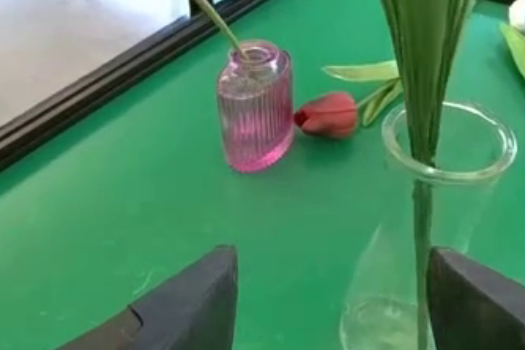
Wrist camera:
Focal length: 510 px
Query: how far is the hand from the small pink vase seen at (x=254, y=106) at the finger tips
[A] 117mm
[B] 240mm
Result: B
